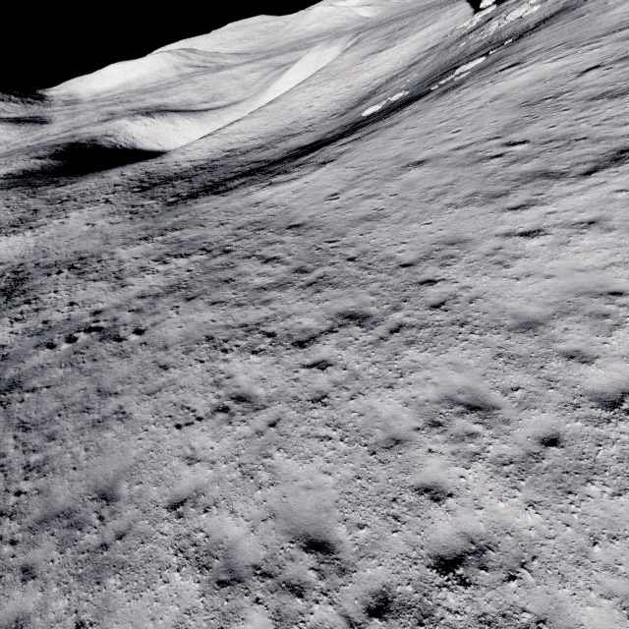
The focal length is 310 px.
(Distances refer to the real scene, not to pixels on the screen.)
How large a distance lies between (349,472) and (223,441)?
3.44m

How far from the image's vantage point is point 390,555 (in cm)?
539

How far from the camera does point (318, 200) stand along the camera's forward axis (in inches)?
672

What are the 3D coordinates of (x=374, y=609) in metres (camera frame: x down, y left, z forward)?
(4.67, -0.96, 4.97)

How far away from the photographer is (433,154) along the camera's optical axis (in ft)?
49.7

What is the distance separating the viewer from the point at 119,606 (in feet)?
20.2

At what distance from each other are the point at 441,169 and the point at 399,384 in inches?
429

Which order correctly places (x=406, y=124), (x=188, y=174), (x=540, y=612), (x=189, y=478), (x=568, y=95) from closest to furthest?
(x=540, y=612) → (x=189, y=478) → (x=568, y=95) → (x=406, y=124) → (x=188, y=174)

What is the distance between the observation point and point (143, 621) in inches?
231

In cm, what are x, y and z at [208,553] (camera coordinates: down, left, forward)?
(483, 213, 635)

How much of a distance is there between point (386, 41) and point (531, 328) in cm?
6564

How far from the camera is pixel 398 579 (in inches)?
202

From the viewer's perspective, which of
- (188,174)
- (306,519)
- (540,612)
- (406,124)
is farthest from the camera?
(188,174)

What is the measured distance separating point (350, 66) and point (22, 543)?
6667cm

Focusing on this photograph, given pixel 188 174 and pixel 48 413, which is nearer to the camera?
pixel 48 413

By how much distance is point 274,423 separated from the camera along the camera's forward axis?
26.3ft

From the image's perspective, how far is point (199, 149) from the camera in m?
50.4

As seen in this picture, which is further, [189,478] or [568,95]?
[568,95]

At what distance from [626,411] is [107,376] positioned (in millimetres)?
14684

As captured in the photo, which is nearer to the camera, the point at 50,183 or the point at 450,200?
the point at 450,200

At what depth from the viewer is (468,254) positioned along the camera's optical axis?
9.77m

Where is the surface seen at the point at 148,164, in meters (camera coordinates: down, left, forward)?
(-24.08, 26.61, 50.53)

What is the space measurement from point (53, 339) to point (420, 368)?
1696 centimetres
